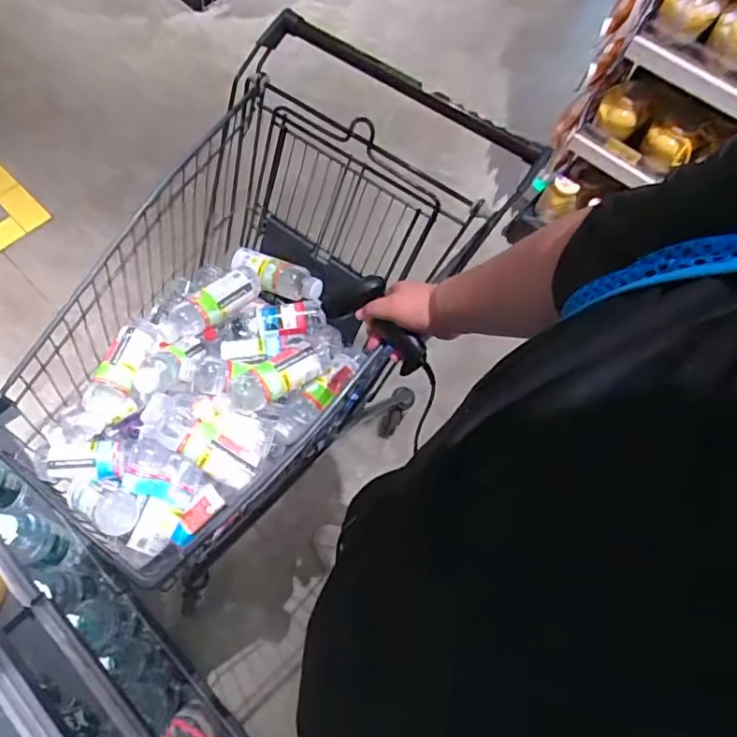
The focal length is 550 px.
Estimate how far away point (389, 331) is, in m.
0.728
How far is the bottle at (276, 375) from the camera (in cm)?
93.6
